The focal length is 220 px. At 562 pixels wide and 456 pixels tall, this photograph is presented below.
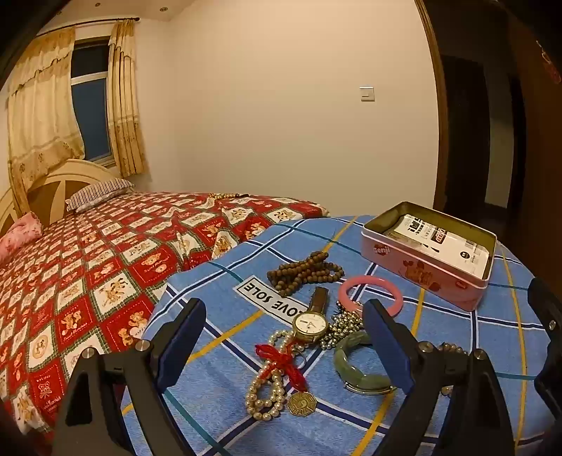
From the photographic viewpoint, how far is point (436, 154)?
3.117 ft

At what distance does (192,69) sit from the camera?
139.0 centimetres

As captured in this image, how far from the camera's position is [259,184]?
65.59 inches

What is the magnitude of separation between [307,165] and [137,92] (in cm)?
189.4

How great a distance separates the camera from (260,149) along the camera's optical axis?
1.52 m

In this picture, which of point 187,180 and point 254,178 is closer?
point 254,178

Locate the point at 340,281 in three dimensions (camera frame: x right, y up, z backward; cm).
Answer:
(7.3, -5.0, -26.6)

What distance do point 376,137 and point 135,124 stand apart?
6.755ft

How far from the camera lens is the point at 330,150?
1278 millimetres

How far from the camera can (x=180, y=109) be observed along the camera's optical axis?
1.67 meters

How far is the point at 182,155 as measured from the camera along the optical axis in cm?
193.4

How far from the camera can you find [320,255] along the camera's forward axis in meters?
0.27

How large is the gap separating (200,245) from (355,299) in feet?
0.94

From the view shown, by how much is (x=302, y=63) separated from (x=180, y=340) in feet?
5.14

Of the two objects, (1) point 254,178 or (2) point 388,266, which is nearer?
(2) point 388,266

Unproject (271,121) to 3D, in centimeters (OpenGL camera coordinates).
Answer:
(-8.4, 85.9, -136.2)

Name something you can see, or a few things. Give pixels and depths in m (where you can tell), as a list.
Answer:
- pink bangle (372, 293)
- pearl strand (267, 393)
- green jade bangle (355, 372)
- gold-faced watch (311, 324): 0.193 m
- open pink tin (422, 270): 0.226 m

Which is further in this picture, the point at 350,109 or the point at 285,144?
the point at 285,144
